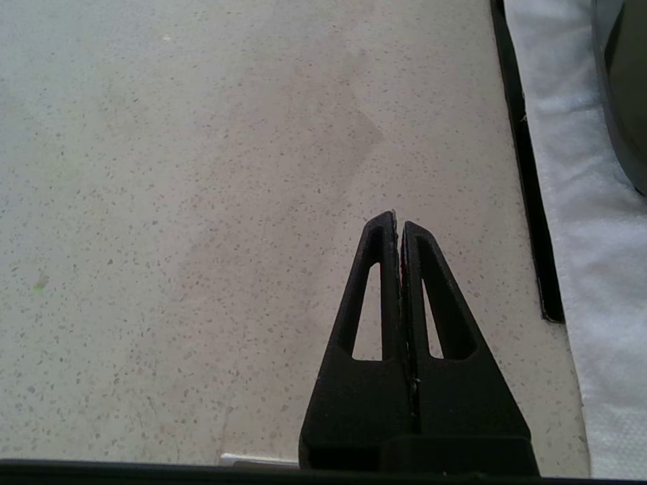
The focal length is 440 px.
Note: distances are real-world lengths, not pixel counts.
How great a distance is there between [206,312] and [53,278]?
11.7 centimetres

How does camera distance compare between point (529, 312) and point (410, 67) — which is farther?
point (410, 67)

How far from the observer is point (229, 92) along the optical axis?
1.403 ft

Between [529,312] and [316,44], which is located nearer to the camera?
[529,312]

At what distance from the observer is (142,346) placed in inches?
11.71

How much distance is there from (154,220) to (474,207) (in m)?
0.254

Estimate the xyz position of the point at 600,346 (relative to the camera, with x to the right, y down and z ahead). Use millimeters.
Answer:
(187, 70, 282)

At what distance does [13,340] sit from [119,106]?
0.732 ft

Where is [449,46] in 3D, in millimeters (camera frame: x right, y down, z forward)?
(135, -210, 463)

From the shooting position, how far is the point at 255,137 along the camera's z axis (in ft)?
1.297

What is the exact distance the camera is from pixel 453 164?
375 mm

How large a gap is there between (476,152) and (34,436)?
383 mm

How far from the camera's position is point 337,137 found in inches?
15.52

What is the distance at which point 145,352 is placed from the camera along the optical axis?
0.295m

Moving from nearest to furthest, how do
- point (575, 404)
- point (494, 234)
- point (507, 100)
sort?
point (575, 404) → point (494, 234) → point (507, 100)

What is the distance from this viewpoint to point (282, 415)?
0.890ft

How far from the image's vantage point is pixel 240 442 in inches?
10.41

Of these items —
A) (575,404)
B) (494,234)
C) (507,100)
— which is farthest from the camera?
(507,100)

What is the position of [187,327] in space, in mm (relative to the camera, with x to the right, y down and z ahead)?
(-91, 58, 303)

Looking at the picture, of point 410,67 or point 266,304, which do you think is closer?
point 266,304

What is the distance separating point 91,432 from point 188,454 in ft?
0.201

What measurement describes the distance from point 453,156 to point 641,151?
14.0cm

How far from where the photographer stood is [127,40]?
472mm
